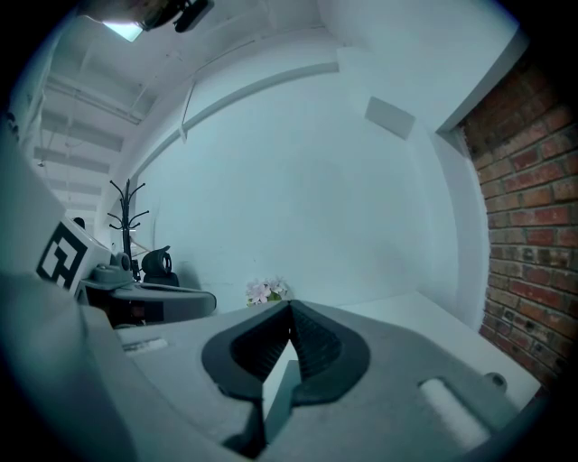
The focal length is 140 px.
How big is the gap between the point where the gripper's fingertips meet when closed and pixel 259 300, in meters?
0.420

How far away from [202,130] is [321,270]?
1.279 m

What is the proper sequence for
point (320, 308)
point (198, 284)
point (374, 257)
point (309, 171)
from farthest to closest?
point (198, 284), point (309, 171), point (374, 257), point (320, 308)

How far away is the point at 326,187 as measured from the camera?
596 mm

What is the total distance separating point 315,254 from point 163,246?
118.3cm

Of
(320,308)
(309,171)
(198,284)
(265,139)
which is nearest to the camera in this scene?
(320,308)

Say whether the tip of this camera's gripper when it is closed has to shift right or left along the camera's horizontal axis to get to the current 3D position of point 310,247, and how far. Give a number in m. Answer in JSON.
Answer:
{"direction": "right", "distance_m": 0.098}

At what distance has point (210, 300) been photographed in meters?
0.122

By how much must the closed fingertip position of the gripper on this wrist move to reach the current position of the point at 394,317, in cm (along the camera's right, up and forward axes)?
(38.1, -26.1, 26.5)

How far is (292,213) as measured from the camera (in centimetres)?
63.1

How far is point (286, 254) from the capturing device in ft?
2.071

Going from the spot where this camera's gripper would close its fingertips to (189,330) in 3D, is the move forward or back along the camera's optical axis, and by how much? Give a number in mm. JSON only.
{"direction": "back", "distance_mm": 58}

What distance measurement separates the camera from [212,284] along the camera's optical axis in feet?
2.427

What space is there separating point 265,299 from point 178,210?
0.917 m

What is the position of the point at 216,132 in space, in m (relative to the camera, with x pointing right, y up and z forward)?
(-0.521, 0.694, 0.777)

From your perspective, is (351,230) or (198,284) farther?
(198,284)

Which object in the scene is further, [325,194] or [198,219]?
[198,219]

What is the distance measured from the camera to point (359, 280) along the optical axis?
54.5 centimetres

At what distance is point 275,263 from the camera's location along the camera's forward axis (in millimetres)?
643

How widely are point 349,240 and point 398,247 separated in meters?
0.228

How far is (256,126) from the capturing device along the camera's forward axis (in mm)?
698

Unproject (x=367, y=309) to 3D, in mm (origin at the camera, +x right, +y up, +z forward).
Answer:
(316, -329, 471)

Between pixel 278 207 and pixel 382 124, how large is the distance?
0.688 meters

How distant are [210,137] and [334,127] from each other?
829 mm

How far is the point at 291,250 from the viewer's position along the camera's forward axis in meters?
0.626

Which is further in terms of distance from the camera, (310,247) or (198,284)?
(198,284)

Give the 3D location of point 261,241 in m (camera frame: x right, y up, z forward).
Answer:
(-0.141, -0.056, 0.665)
